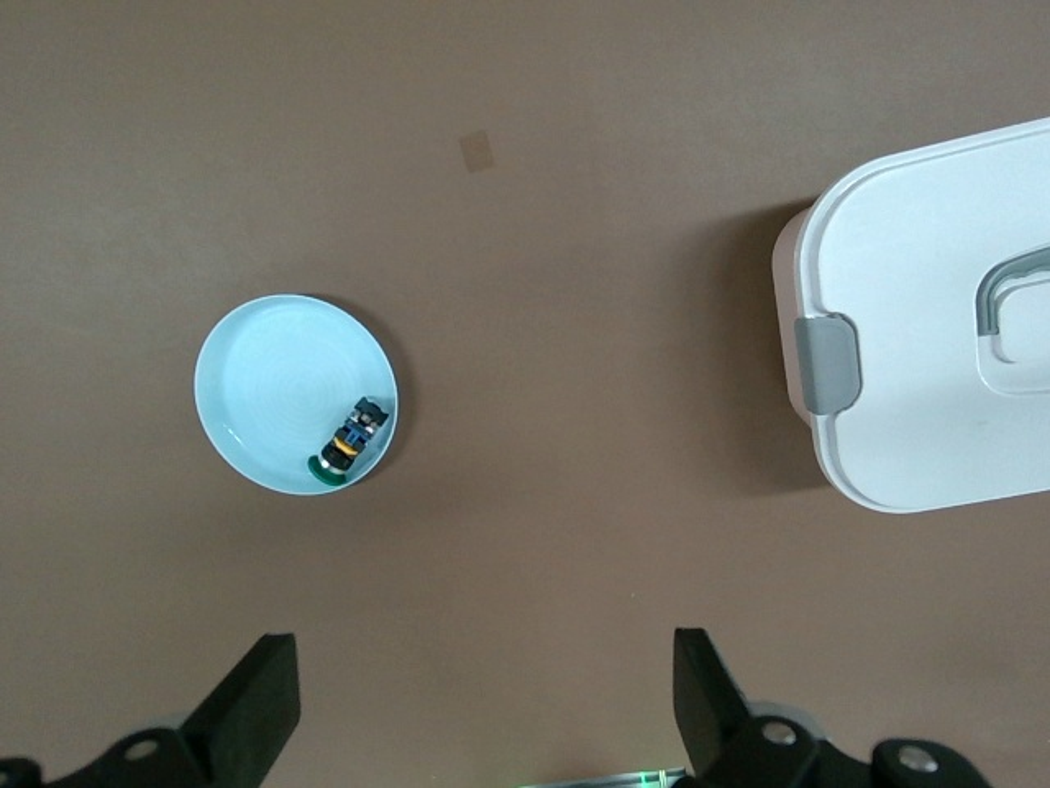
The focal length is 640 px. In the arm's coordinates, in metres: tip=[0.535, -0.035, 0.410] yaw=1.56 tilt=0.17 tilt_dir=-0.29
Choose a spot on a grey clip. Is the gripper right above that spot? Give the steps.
Grey clip: at (826, 361)
Spot straight below the gripper: (539, 352)
Error right in the picture ≈ 0.189 m
Error up in the picture ≈ 0.019 m
Picture right, in the arm's axes = (cos(yaw), sin(yaw)) = (cos(1.56), sin(1.56)) = (0.011, 1.000)
Picture up, in the arm's axes = (-sin(yaw), cos(yaw)) = (-1.000, 0.011)
Move = error right · picture right + error up · picture up = 0.189 · (0.011, 1.000) + 0.019 · (-1.000, 0.011) = (-0.017, 0.189) m
New position = tip + move = (0.535, -0.035) + (-0.017, 0.189) = (0.518, 0.154) m
Distance to move = √((-0.017)² + 0.189²) = 0.190 m
Lined up (within 0.02 m)? 0.190 ≥ 0.02, so no
